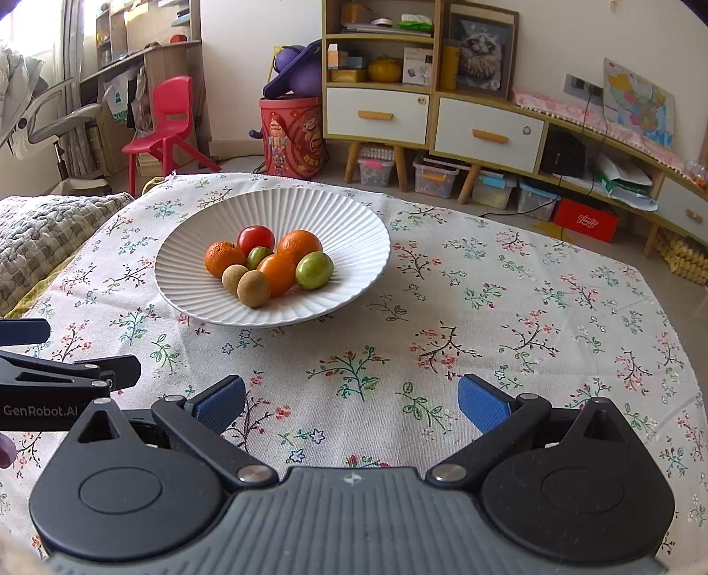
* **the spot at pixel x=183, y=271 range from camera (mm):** 262
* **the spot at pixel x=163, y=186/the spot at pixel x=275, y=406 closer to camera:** spot at pixel x=275, y=406
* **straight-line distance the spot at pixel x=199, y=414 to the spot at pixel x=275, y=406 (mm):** 127
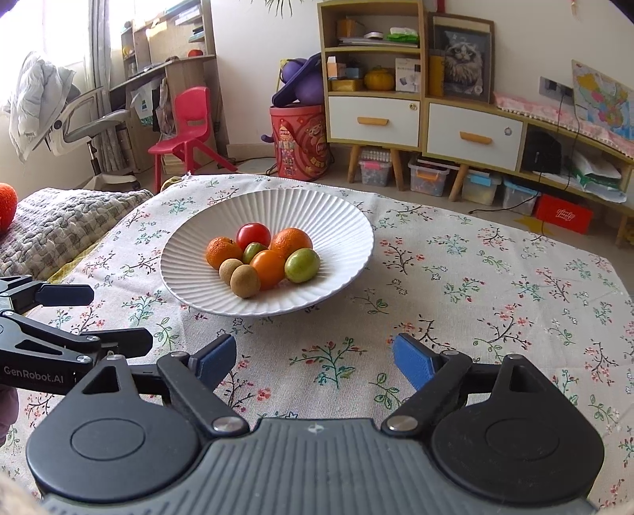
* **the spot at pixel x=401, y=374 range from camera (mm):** 202
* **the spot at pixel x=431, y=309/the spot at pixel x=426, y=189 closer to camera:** spot at pixel x=431, y=309
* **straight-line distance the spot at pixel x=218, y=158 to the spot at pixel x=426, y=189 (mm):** 977
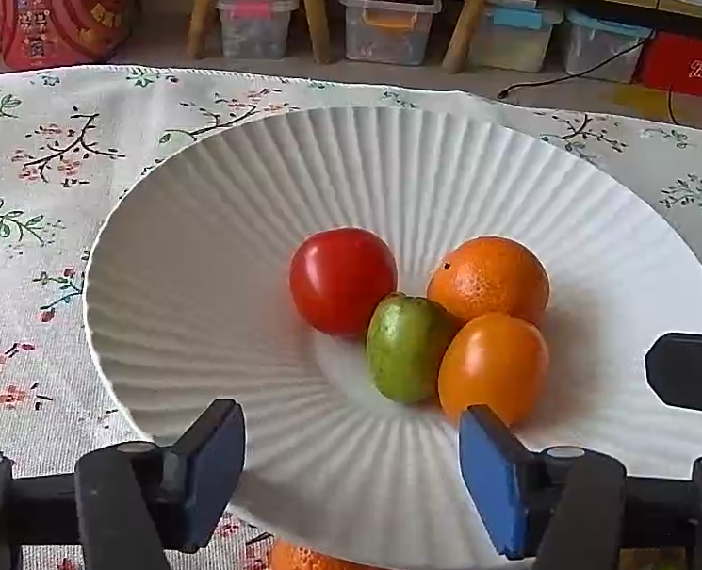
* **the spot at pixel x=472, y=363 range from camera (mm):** 200
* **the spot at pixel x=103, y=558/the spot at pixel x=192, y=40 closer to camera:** spot at pixel x=103, y=558
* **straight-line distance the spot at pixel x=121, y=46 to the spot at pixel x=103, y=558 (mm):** 1244
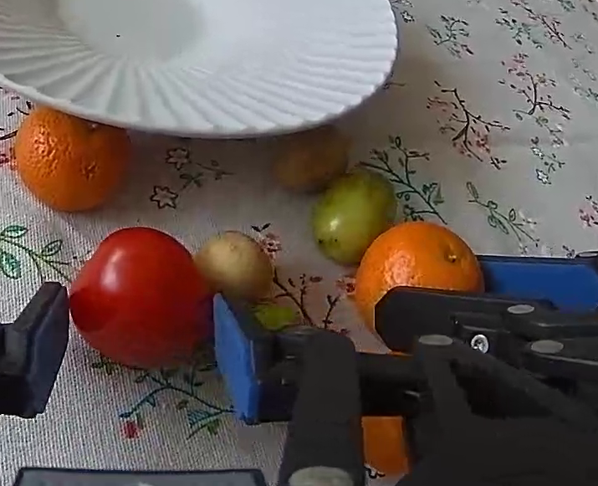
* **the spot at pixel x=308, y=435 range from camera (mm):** 77
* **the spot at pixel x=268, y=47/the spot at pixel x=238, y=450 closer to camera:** spot at pixel x=238, y=450
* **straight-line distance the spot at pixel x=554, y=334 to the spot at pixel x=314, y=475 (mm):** 77
